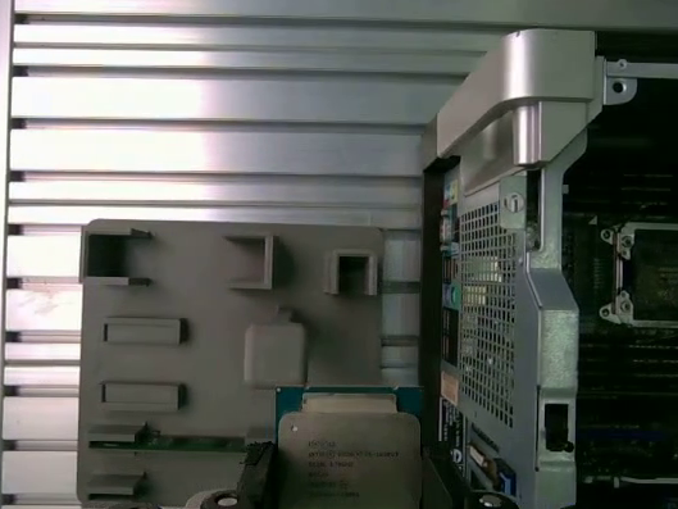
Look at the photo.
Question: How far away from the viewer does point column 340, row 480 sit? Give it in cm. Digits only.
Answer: 15.0

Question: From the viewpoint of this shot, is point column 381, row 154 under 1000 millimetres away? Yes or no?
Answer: yes

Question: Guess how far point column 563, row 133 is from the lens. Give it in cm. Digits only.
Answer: 22.0

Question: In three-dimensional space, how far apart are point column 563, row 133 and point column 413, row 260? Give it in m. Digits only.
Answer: 0.176

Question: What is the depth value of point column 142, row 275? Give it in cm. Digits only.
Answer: 36.3

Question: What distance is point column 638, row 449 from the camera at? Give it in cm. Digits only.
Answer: 33.4

